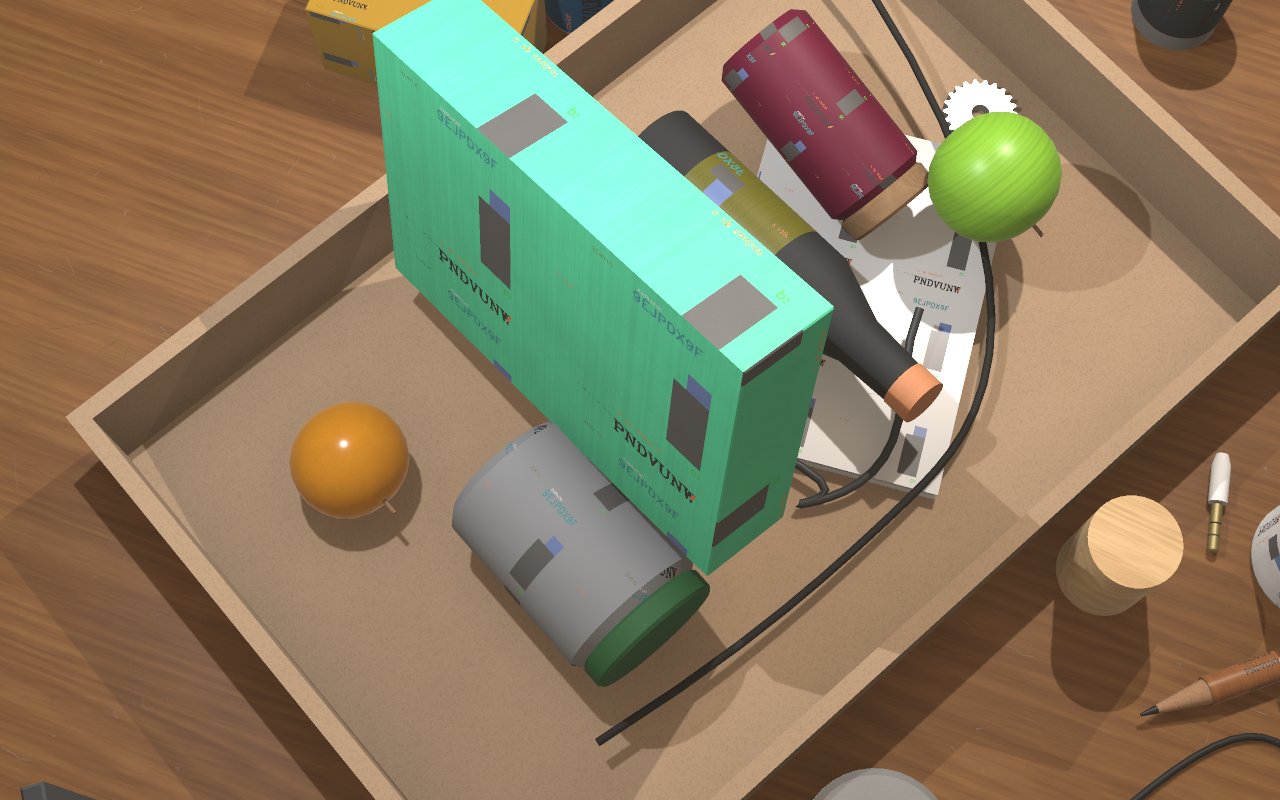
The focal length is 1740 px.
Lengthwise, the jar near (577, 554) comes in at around 140 mm.
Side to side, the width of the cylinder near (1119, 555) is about 50 mm.
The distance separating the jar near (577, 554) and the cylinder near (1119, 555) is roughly 294 mm.
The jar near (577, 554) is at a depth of 927 mm.
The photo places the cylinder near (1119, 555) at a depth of 947 mm.
